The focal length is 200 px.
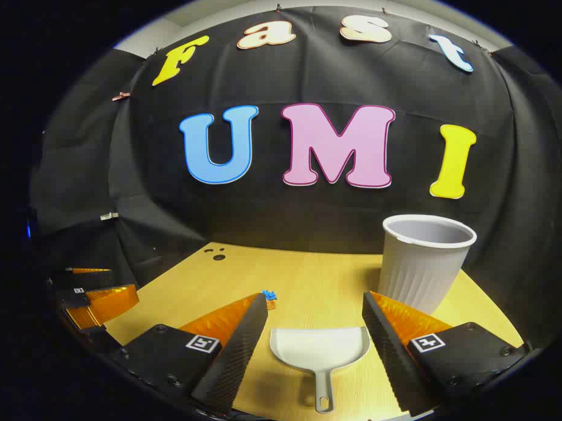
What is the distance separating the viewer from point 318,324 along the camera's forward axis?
0.379m

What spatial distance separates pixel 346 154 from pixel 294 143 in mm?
180

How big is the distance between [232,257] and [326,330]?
1.675ft

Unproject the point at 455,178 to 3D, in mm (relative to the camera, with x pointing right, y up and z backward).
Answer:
(639, 140, -496)

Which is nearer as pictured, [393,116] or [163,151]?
[393,116]

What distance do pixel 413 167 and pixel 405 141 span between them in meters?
0.109

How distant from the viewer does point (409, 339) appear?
0.193ft

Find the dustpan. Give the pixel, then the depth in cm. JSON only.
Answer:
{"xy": [320, 353], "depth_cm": 28.4}

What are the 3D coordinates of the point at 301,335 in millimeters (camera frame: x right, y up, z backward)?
(30, -308, -340)

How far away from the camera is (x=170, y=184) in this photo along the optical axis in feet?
2.512

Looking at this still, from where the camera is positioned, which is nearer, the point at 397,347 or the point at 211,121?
the point at 397,347

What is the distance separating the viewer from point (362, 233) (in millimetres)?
681

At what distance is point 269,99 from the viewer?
1.894ft

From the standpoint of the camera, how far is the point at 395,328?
0.240 feet

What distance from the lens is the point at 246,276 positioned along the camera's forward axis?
61.6 cm

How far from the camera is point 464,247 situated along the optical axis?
0.228m

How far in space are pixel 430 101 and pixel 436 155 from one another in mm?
240

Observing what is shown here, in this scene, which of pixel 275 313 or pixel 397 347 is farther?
pixel 275 313
